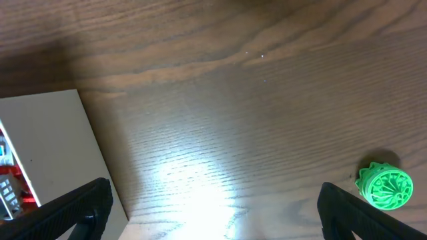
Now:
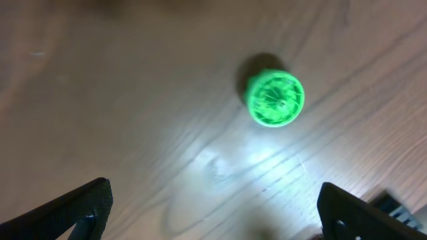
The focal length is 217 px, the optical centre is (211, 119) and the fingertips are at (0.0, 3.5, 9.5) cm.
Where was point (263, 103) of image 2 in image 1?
[379, 190]
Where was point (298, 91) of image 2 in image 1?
[407, 191]
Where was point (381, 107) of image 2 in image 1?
out of view
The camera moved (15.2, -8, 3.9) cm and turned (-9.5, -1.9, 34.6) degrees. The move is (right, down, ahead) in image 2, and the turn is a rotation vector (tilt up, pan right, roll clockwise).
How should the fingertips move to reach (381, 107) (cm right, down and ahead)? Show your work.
In image 1: out of view, so can't triangulate
Depth by eye ~ 22.8 cm
Right of the camera ~ 18.1 cm
Down from the camera ~ -1.2 cm
Offset = (right, down, depth) - fingertips = (18.1, -1.2, 22.8) - (0.0, 3.5, 9.5) = (18.1, -4.7, 13.3) cm
Would the fingertips close on that exact spot? no
